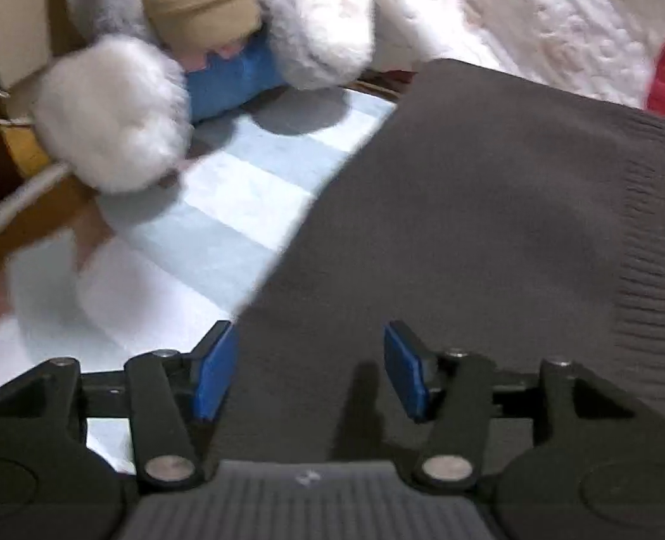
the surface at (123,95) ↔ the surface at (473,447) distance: 33.4 cm
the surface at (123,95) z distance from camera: 30.9 cm
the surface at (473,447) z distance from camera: 7.1 cm
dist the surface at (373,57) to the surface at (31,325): 43.3 cm
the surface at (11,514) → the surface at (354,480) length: 4.9 cm
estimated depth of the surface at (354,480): 6.5 cm
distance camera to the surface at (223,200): 39.1 cm
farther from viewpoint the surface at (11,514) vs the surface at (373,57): the surface at (373,57)
